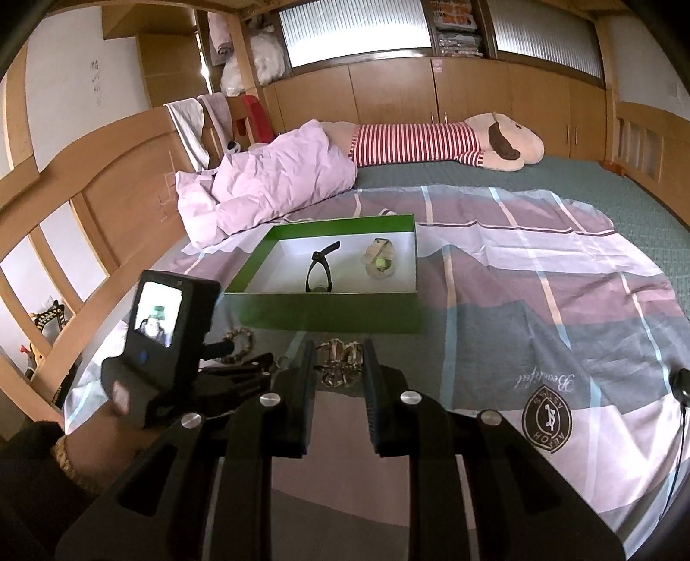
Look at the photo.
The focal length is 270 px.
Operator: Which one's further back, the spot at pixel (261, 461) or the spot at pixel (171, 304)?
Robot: the spot at pixel (171, 304)
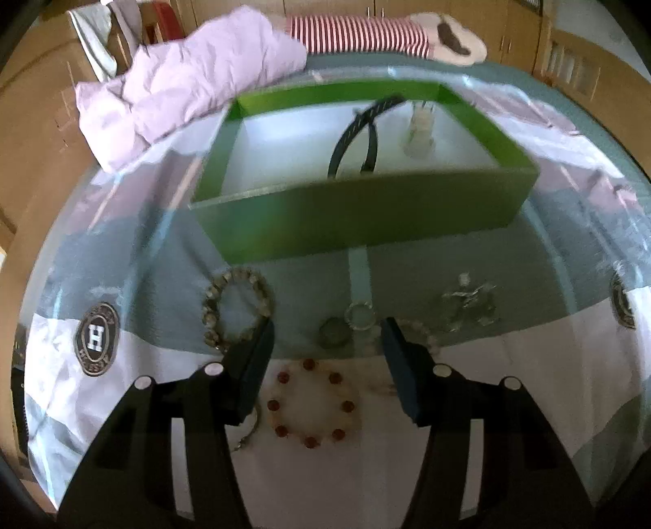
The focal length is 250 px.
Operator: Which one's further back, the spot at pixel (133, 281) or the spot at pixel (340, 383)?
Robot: the spot at pixel (133, 281)
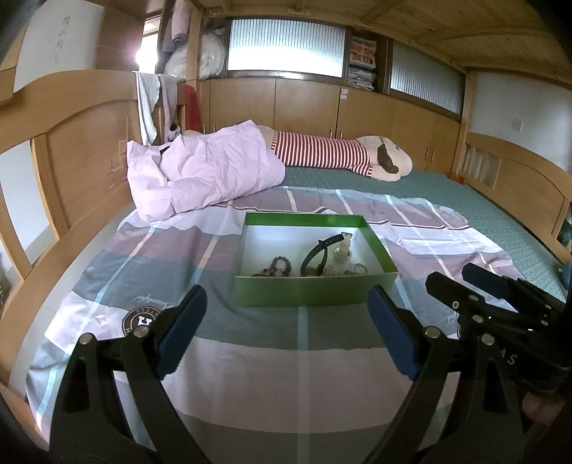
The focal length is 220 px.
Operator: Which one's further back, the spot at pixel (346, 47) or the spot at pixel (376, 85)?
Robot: the spot at pixel (376, 85)
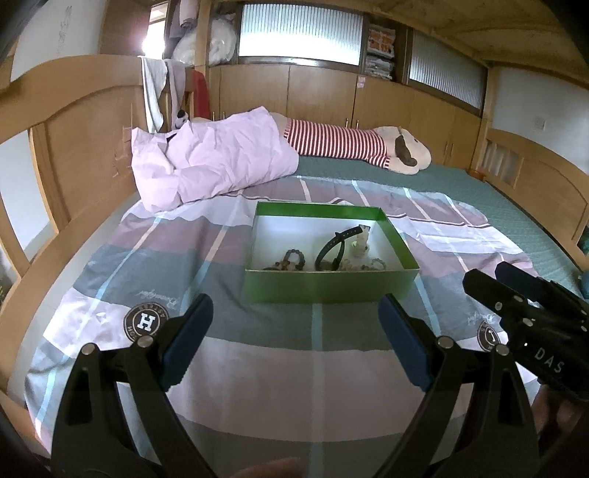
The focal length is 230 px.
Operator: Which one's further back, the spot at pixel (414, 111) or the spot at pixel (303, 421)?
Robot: the spot at pixel (414, 111)
